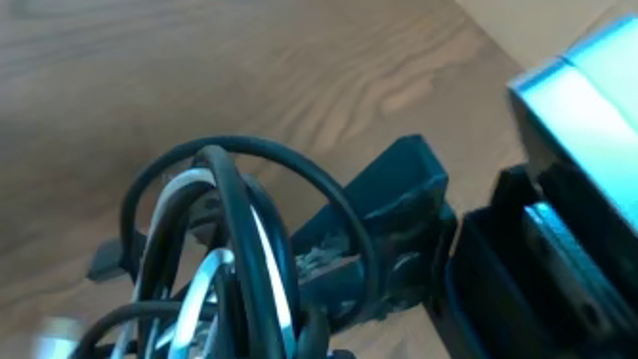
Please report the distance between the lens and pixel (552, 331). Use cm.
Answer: Approx. 15.9 cm
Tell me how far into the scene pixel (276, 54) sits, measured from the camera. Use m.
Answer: Approx. 0.664 m
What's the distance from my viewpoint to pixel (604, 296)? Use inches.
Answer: Approx. 5.7 in
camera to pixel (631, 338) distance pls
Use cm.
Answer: Approx. 14.1 cm
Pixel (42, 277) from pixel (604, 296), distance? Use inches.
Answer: Approx. 15.4 in
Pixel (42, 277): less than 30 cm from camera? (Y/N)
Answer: N
